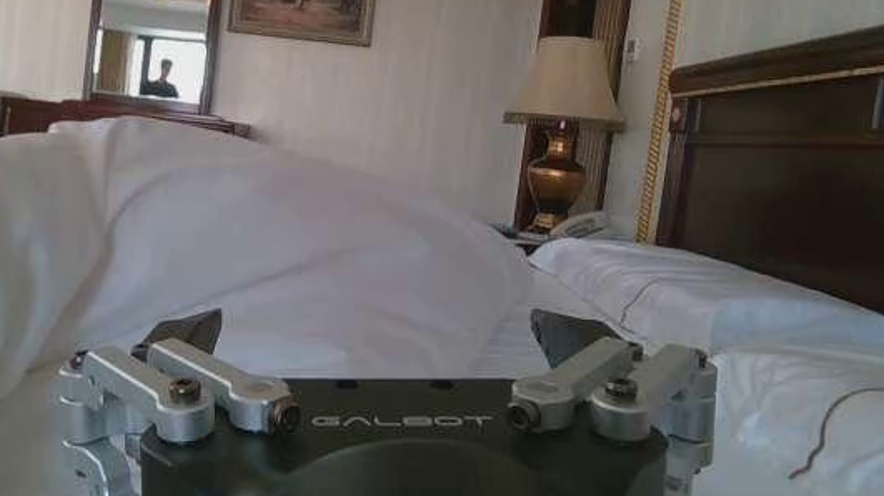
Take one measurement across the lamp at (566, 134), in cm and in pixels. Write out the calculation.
Actual span ≈ 56.5 cm
Endpoints: (542, 39), (581, 189)
Apparent span = √((581 − 542)² + (189 − 39)²) = 155 px
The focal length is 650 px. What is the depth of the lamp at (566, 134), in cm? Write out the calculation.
Depth = focal length × actual span ÷ apparent span = 650 × 56.5 ÷ 155 = 236.9 cm
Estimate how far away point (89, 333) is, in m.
0.409
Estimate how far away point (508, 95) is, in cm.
365.5
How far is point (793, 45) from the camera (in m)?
1.413
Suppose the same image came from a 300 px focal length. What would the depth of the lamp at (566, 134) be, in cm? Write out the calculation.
Depth = focal length × actual span ÷ apparent span = 300 × 56.5 ÷ 155 = 109.4 cm
